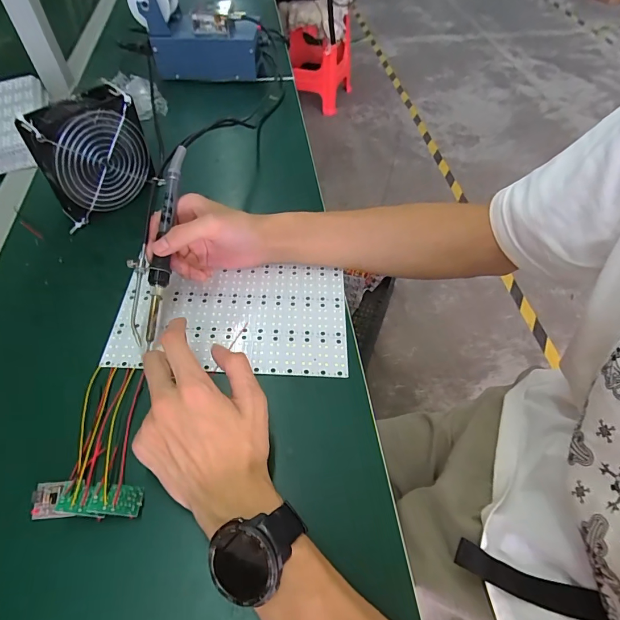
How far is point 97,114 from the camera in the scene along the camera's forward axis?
1.369 feet

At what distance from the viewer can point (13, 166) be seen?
0.54 meters

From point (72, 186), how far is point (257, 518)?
16.58 inches

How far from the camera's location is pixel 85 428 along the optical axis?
0.32 metres

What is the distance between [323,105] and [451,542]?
2231mm

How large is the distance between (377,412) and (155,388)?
0.93m

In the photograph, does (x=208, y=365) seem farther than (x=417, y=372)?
No

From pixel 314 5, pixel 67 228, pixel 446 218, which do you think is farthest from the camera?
pixel 314 5

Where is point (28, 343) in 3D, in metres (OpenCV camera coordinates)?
(-0.292, 0.036, 0.379)

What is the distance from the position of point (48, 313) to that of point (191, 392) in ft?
0.82

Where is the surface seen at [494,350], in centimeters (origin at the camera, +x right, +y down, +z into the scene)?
(59.1, 13.7, 127.6)

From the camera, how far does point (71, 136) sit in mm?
409

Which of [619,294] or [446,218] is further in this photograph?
[446,218]

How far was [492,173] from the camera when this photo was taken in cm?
194.6

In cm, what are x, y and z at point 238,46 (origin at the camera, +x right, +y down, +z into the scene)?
(-12.5, -44.3, 68.0)

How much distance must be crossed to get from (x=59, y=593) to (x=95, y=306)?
0.27 m

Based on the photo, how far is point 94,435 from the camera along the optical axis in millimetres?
309

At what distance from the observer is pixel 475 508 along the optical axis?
1.344 feet

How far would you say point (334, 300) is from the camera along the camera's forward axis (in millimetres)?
423

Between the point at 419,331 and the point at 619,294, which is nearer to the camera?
the point at 619,294

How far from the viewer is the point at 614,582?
0.27 metres

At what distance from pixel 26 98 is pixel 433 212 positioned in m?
0.68

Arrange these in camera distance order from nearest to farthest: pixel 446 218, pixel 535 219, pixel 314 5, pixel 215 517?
1. pixel 215 517
2. pixel 535 219
3. pixel 446 218
4. pixel 314 5
